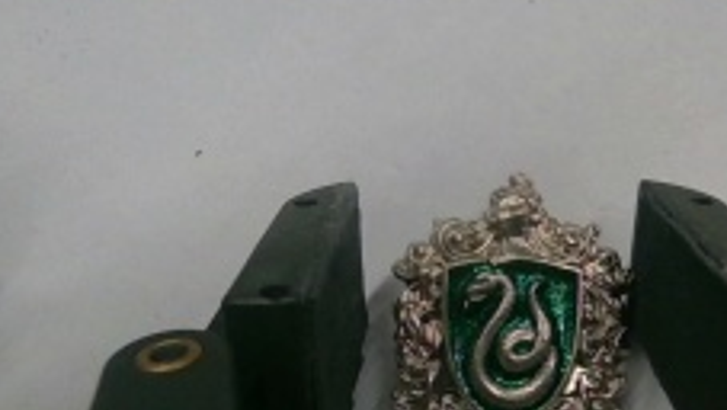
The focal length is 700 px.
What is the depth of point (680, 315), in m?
0.08
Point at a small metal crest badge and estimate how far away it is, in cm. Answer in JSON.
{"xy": [510, 305], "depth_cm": 9.7}
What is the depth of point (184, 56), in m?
0.13
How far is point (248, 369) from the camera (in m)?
0.07
